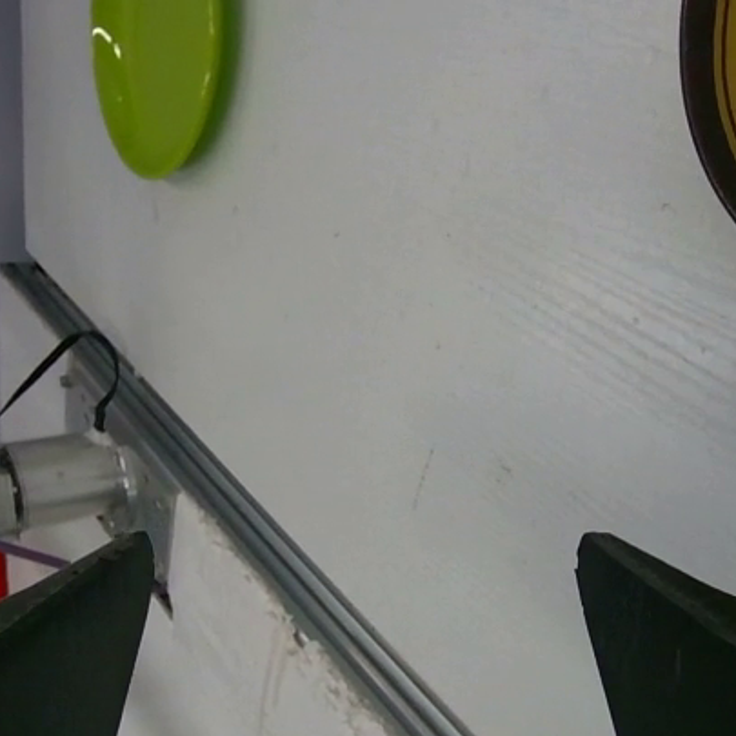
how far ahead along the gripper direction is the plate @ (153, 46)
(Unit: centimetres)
Approx. 34.4cm.
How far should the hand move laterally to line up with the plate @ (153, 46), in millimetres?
Left by 115mm.
